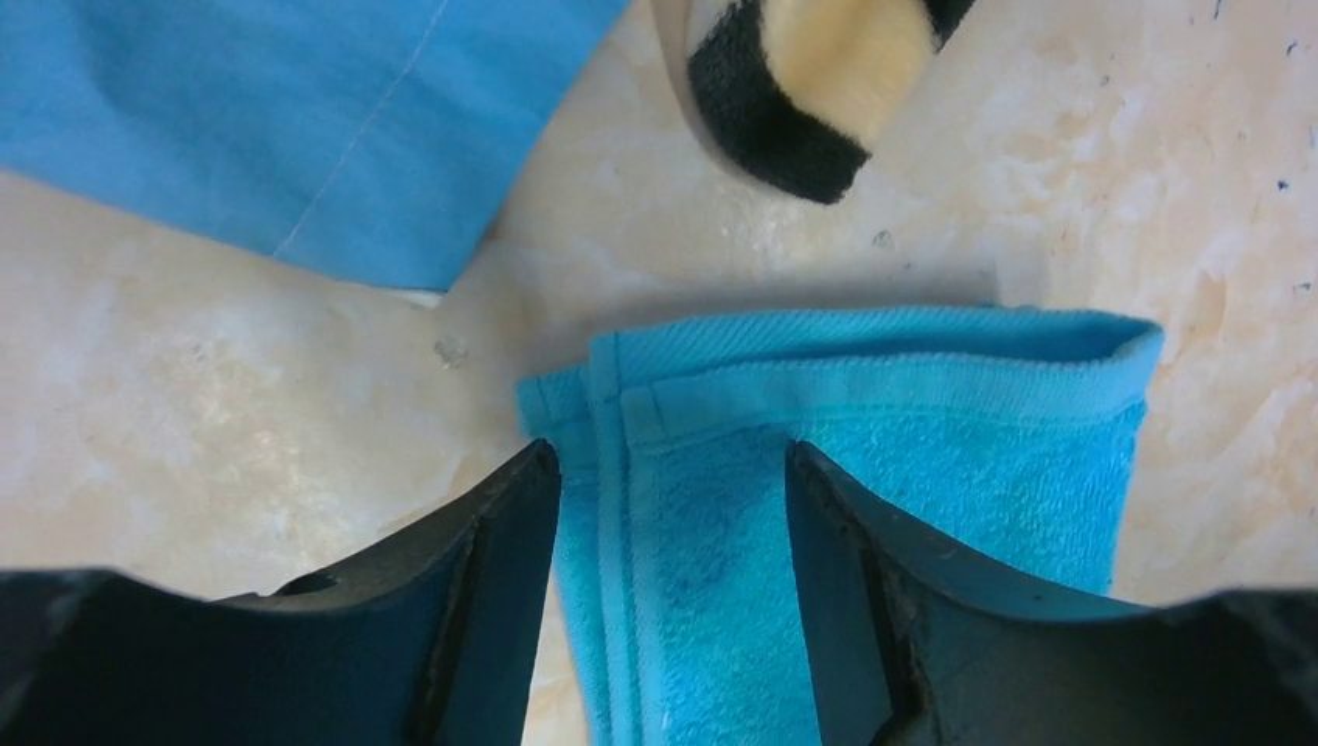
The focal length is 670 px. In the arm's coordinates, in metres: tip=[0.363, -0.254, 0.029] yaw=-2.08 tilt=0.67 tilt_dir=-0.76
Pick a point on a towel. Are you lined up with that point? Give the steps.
Towel: pixel (972, 404)
Going straight down, the gripper lands at: (670, 460)
Offset right in the image ≈ 0.063 m
Offset up in the image ≈ 0.013 m
Image right, in the arm's axes = (cos(yaw), sin(yaw)) = (cos(-2.08), sin(-2.08)) = (-0.487, -0.873)
Image up, in the arm's axes = (-sin(yaw), cos(yaw)) = (0.873, -0.487)
Move = offset right × image right + offset up × image up = 0.063 × (-0.487, -0.873) + 0.013 × (0.873, -0.487) = (-0.019, -0.061) m
Goal = tip + move = (0.363, -0.254) + (-0.019, -0.061) = (0.344, -0.315) m
Length of the move = √((-0.019)² + (-0.061)²) = 0.064 m
Lined up (within 0.02 m)? 0.064 ≥ 0.02, so no
